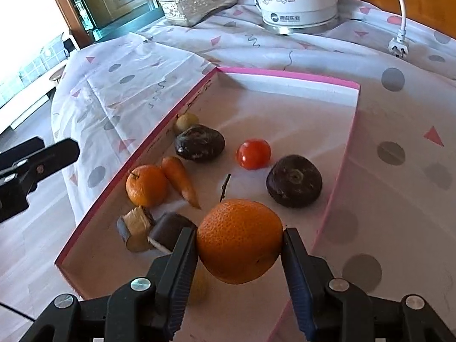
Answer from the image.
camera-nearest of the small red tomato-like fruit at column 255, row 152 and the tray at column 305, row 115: the small red tomato-like fruit
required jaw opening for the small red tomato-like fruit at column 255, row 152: 0.030 meters
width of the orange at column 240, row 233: 0.038 meters
